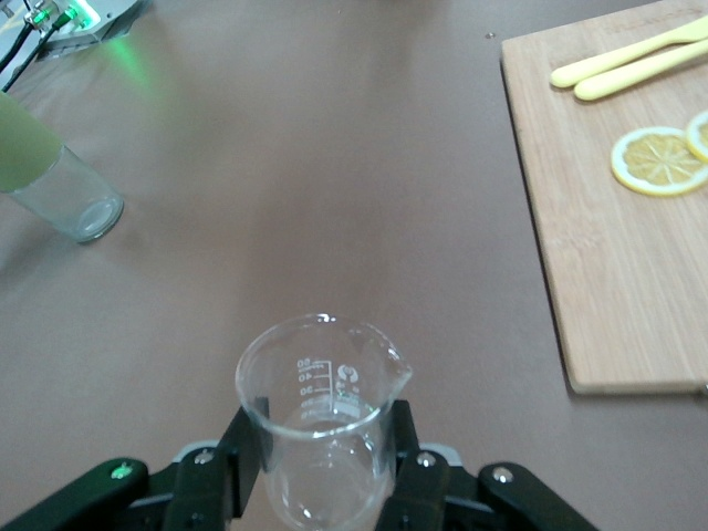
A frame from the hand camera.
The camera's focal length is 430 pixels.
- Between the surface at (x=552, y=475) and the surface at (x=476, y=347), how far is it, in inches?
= 3.1
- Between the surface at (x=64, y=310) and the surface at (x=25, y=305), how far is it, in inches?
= 2.3
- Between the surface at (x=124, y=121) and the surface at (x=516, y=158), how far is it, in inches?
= 20.2
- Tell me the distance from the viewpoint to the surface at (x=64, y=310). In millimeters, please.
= 410
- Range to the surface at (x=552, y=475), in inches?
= 8.7
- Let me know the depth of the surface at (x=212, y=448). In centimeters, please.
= 12.1
